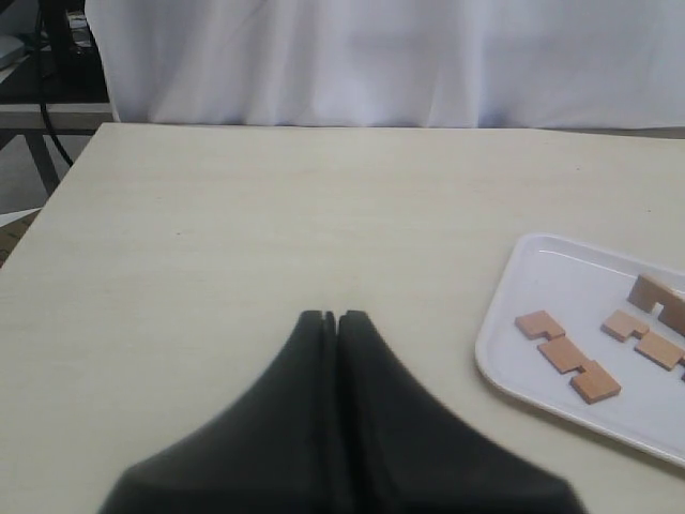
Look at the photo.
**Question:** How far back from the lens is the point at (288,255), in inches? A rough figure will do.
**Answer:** 18 inches

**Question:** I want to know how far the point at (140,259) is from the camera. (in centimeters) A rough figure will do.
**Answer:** 44 centimeters

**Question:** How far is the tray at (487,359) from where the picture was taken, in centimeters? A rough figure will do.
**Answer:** 35 centimeters

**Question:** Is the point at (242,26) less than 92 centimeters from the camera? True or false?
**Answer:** True

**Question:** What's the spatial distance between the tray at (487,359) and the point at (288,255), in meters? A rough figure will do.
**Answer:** 0.19 meters

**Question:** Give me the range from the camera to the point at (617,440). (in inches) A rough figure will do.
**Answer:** 12 inches

